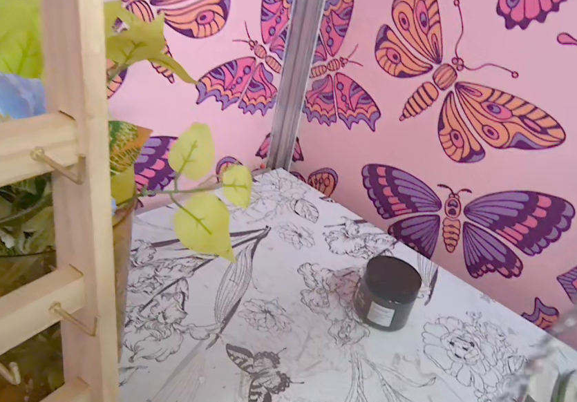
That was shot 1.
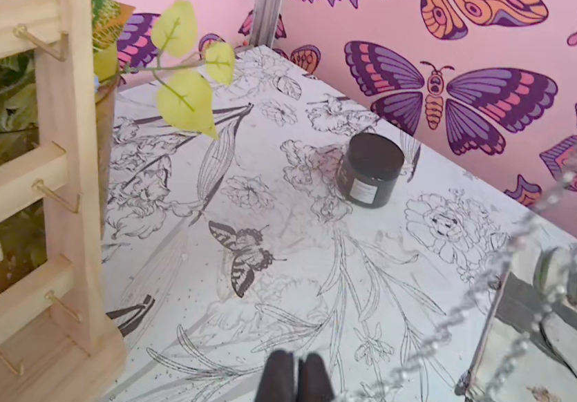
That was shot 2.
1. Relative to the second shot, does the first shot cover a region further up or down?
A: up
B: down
A
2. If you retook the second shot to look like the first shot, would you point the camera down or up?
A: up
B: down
A
